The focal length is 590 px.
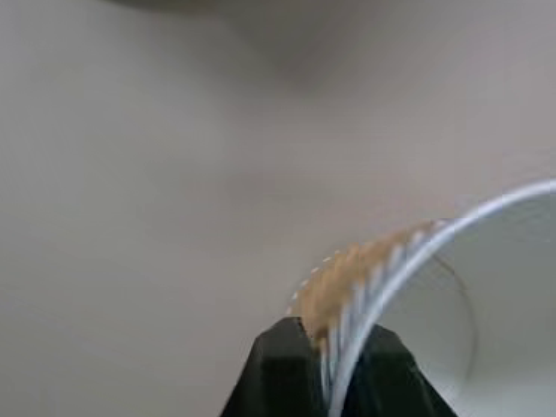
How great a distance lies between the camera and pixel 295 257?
17.1 cm

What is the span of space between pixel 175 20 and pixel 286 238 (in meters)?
0.068

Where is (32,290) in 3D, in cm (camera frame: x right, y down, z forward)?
(-6.5, 2.2, 15.3)

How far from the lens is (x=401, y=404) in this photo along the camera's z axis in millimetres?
66

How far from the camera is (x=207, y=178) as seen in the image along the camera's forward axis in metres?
0.166

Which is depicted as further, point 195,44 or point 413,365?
point 195,44

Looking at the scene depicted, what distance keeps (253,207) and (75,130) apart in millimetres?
53

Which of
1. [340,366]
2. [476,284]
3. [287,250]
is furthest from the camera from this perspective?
[287,250]

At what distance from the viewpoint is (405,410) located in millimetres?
66

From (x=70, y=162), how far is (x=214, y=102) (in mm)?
43

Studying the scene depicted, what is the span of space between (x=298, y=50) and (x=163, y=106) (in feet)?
0.140

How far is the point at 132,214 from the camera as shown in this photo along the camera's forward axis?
0.160 metres

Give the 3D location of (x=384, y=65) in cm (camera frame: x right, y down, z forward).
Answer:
(3.2, -4.3, 18.2)

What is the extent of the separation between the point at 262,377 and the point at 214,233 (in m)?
0.100

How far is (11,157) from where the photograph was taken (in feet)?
0.503

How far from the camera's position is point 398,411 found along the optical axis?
0.065 metres

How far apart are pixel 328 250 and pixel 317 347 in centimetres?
10.0

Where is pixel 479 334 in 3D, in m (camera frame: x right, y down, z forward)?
(0.049, 0.031, 0.144)

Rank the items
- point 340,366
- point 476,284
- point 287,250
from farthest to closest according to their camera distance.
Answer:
point 287,250
point 476,284
point 340,366

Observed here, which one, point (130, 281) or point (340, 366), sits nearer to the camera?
point (340, 366)

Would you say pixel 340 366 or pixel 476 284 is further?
pixel 476 284

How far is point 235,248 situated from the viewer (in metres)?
0.167

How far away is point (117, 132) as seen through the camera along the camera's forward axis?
161mm
